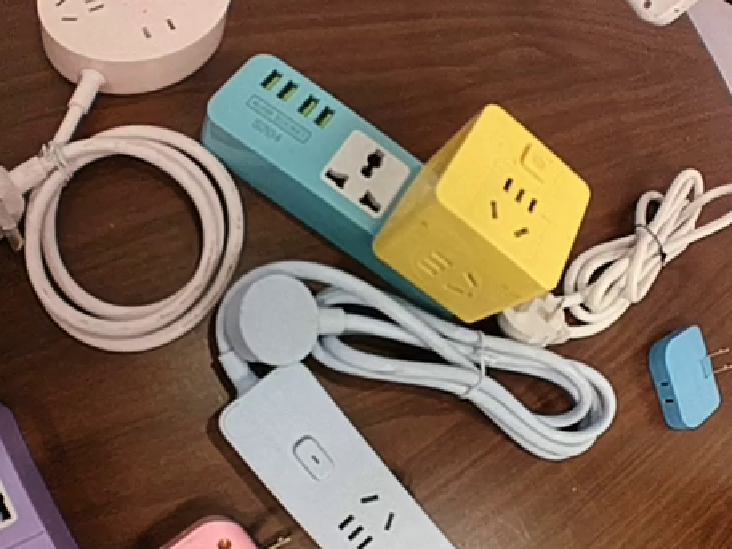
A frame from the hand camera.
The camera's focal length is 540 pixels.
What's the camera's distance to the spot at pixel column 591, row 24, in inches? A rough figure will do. 16in
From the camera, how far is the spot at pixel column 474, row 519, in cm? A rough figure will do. 25cm
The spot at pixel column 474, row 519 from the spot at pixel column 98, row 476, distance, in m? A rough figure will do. 0.18m
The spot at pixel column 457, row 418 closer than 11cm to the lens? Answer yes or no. No
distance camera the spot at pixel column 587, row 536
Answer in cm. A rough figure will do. 28cm
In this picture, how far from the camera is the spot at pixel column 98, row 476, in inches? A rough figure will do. 8in
